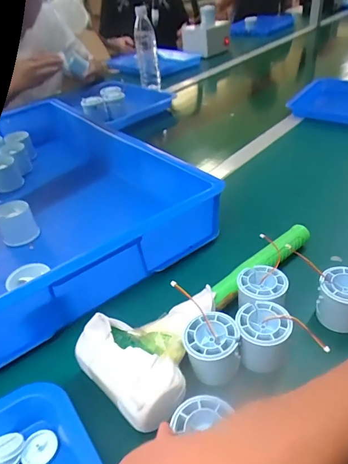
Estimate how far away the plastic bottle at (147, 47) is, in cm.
114.1
